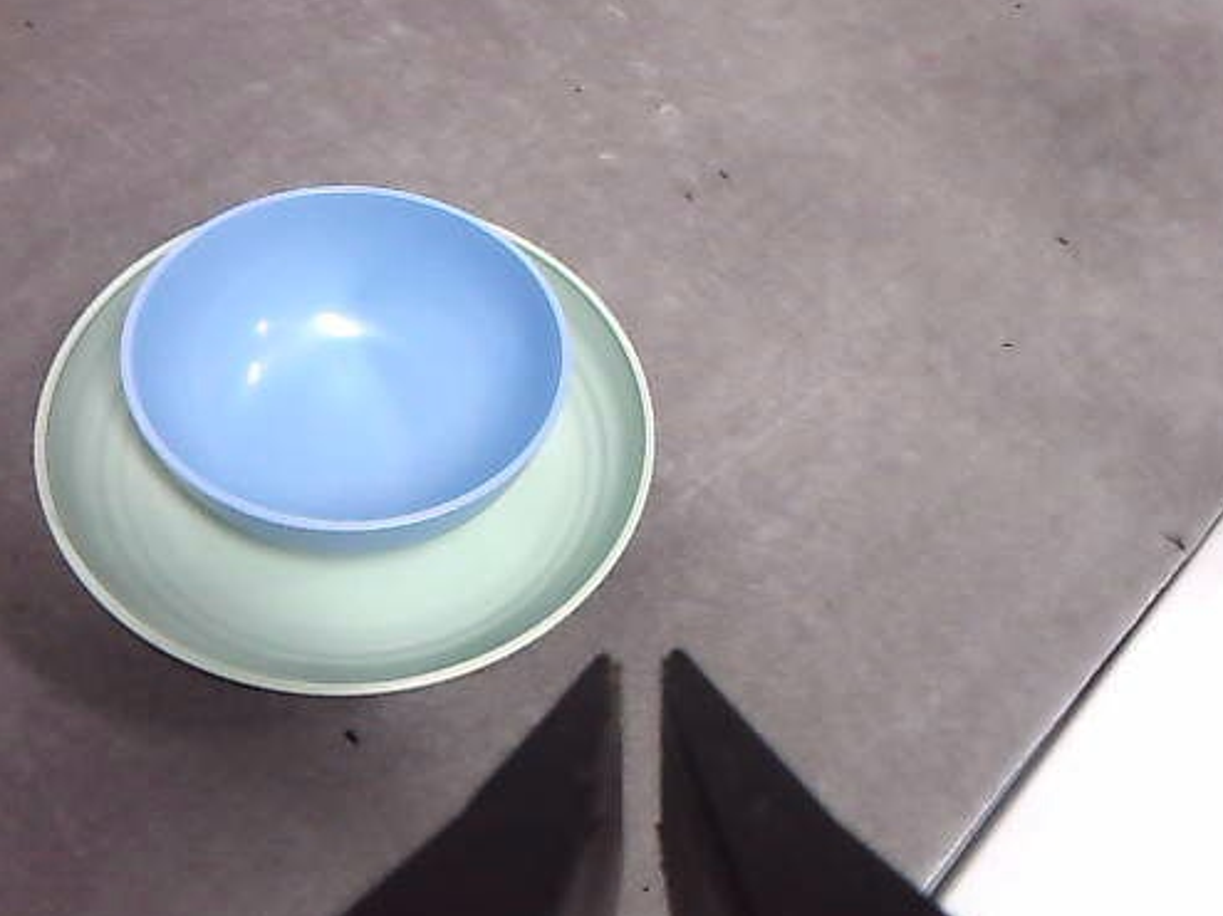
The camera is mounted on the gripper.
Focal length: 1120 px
The photo places the plate near x=263, y=615 at a depth of thirty-three centimetres.
The bowl near x=345, y=352 has a width of thirteen centimetres.
The bowl near x=345, y=352 is at a depth of forty centimetres.
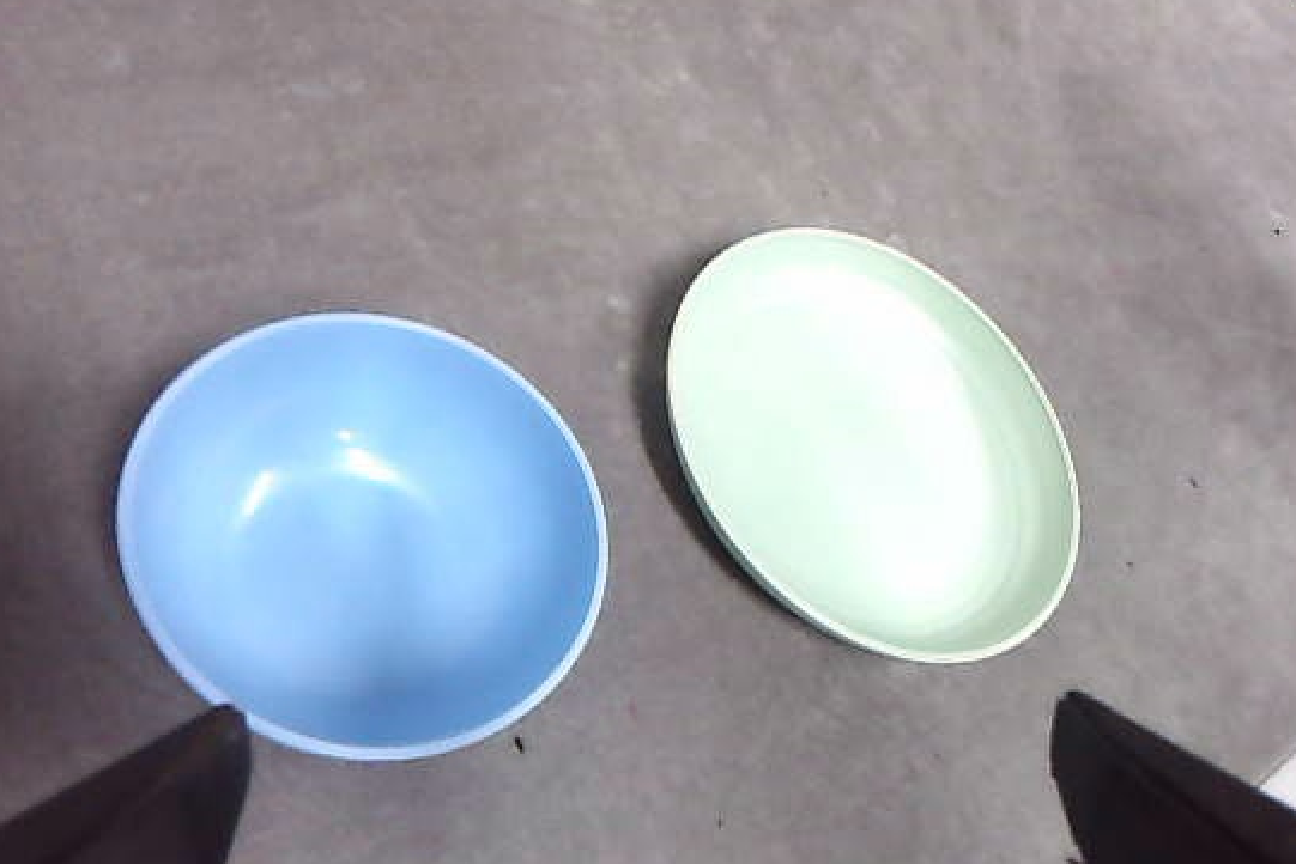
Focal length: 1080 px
The photo places the bowl near x=362, y=520 at a depth of thirty-six centimetres.
